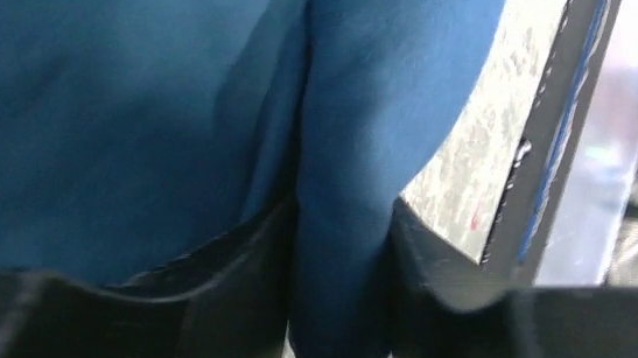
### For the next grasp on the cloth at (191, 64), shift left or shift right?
For alignment with the cloth at (191, 64), the direction of travel is left.

